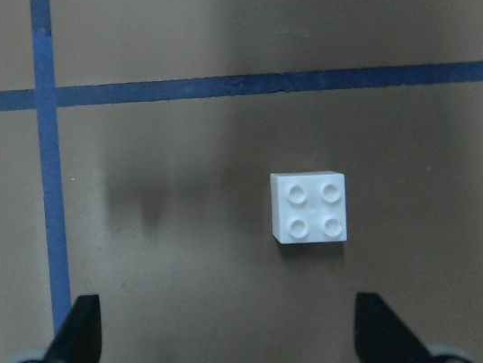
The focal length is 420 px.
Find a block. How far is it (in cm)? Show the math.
Position in the image: (308, 200)
Endpoints: (307, 173), (310, 242)
Size in pixels = √((310 - 307)² + (242 - 173)²) = 69 px
Real size ≈ 3.3 cm
Depth = focal length · real size / size in pixels = 420 · 3.3 / 69 = 20.1 cm
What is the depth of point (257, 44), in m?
0.216
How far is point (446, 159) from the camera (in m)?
0.219
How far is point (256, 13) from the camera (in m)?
0.216
